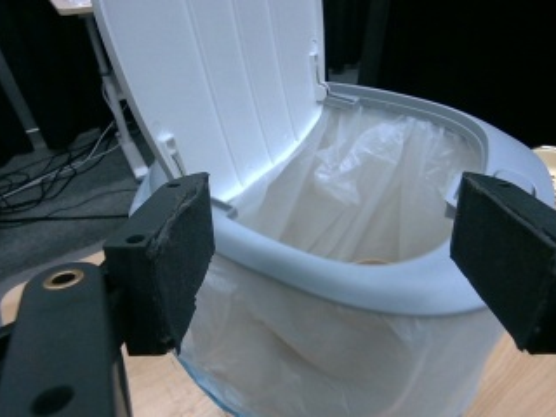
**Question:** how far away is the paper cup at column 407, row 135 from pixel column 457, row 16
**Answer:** This photo doesn't show any paper cup.

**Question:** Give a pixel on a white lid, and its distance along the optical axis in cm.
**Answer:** column 216, row 82, 21.1 centimeters

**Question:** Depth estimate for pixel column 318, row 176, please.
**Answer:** 30.7 centimeters

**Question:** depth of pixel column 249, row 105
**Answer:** 23.5 centimeters

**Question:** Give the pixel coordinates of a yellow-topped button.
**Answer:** I don't see any yellow-topped button in this image.

